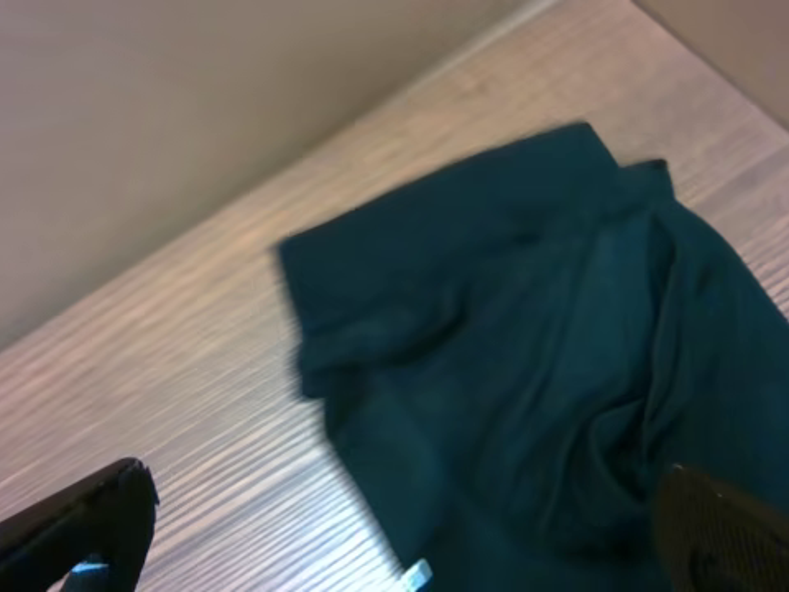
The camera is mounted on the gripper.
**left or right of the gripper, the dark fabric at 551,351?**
right

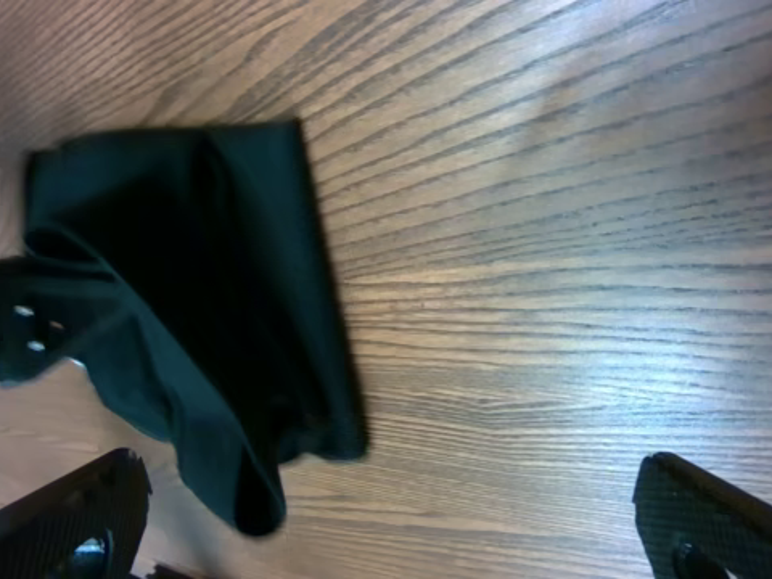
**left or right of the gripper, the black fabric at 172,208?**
left

